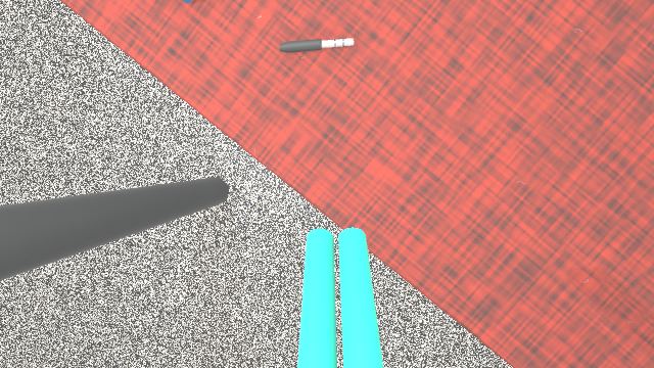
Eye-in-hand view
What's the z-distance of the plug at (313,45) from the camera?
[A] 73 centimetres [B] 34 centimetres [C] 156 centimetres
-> B
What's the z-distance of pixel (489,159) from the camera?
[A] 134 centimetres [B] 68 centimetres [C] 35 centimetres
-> C
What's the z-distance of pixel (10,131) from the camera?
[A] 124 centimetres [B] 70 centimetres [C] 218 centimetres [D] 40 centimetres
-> A
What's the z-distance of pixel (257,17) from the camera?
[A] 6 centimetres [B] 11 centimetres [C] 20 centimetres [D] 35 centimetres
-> D
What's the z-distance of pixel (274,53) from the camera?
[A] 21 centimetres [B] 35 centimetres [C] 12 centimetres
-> B
